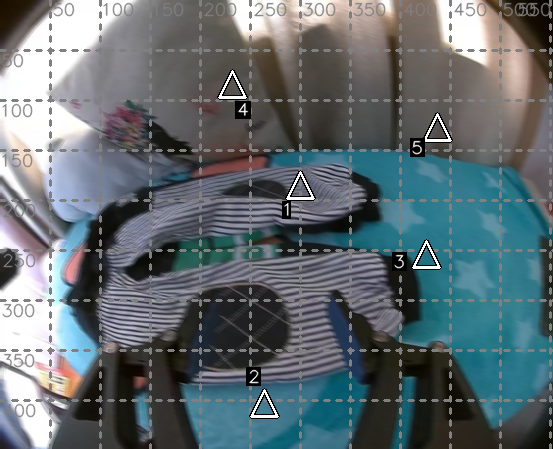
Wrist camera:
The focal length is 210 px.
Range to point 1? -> 25.5 centimetres.
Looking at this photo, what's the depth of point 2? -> It's 13.1 centimetres away.
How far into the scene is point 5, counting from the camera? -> 22.8 centimetres, roughly.
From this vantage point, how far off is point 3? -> Somewhere near 16.8 centimetres.
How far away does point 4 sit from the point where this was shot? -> It's about 19.9 centimetres away.
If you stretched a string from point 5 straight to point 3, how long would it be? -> That's roughly 22.5 centimetres.
